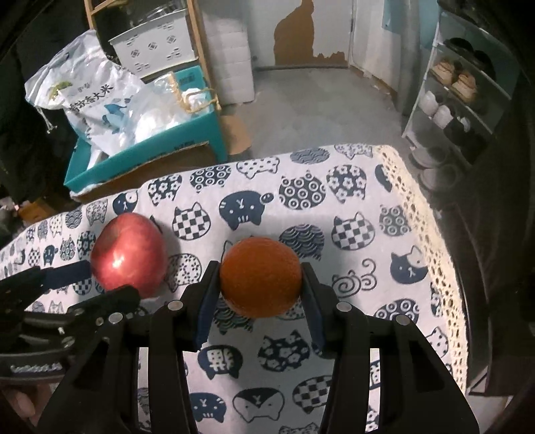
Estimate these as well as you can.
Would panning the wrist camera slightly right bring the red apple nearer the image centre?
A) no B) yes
A
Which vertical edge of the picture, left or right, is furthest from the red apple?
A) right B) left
A
